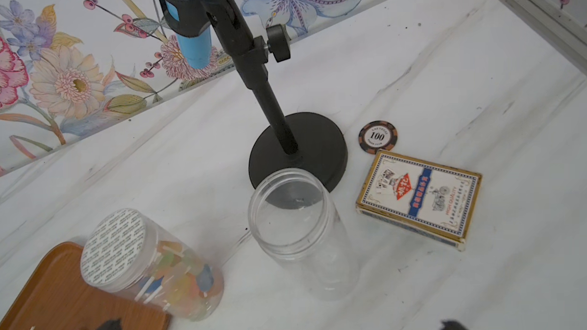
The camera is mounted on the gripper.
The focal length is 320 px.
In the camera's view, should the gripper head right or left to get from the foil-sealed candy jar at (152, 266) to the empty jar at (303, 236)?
Right
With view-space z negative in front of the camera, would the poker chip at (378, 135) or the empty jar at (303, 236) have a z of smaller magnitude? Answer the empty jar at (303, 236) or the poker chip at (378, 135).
The empty jar
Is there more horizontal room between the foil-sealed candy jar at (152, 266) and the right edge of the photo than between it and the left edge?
Yes
